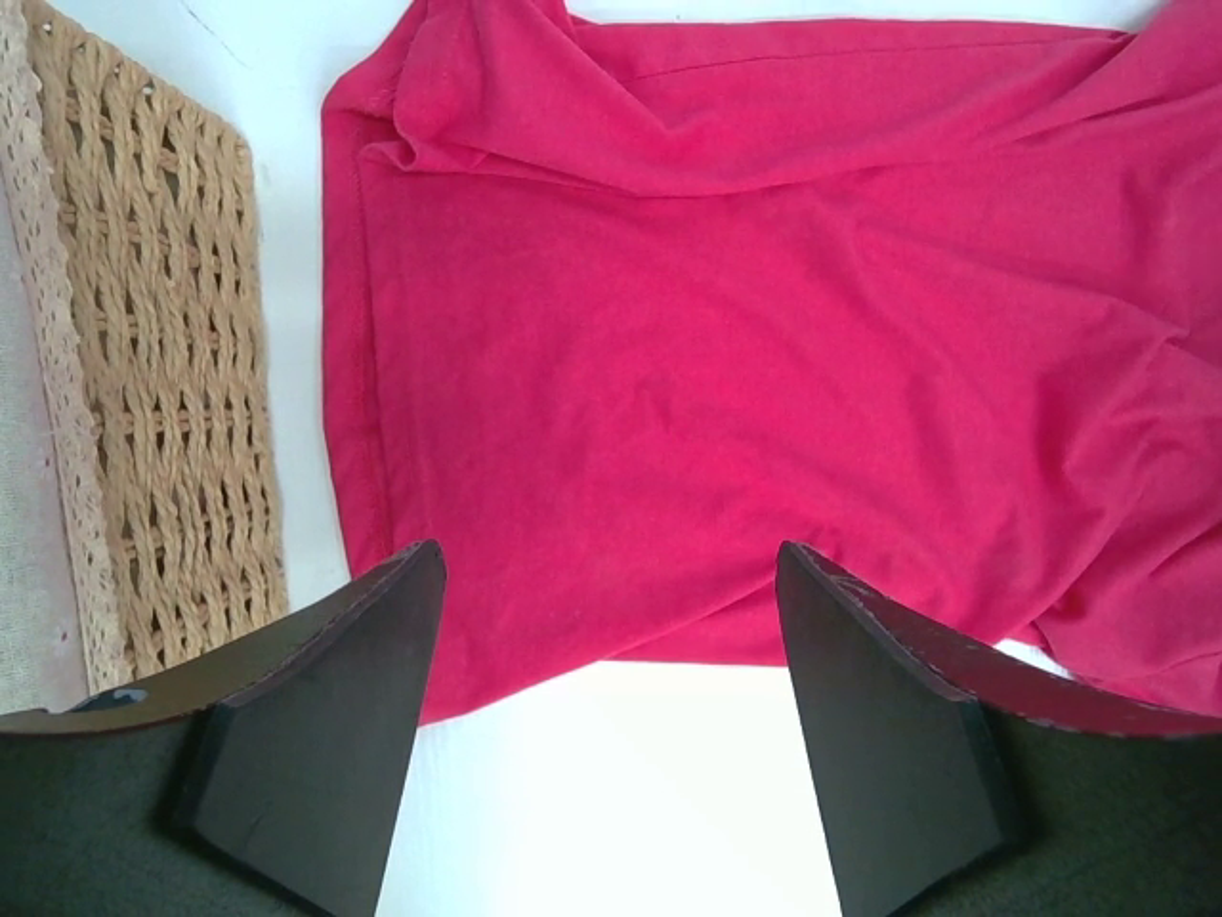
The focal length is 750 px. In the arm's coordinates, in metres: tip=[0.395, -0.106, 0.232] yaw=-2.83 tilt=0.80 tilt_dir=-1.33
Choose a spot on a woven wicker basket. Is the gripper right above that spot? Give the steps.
Woven wicker basket: at (174, 363)
Where the gripper would land: (582, 466)
Gap right in the image ≈ -0.153 m
Gap up in the image ≈ 0.045 m
Image right, in the arm's axes = (cos(yaw), sin(yaw)) = (cos(-2.83), sin(-2.83)) = (-0.952, -0.307)
Image up, in the arm's axes = (-sin(yaw), cos(yaw)) = (0.307, -0.952)
Move = gap right · image right + gap up · image up = -0.153 · (-0.952, -0.307) + 0.045 · (0.307, -0.952) = (0.159, 0.004) m
Goal = tip + move = (0.395, -0.106) + (0.159, 0.004) = (0.554, -0.102) m
Distance to move = √(0.159² + 0.004²) = 0.159 m
Lined up (within 0.02 m)? 0.159 ≥ 0.02, so no
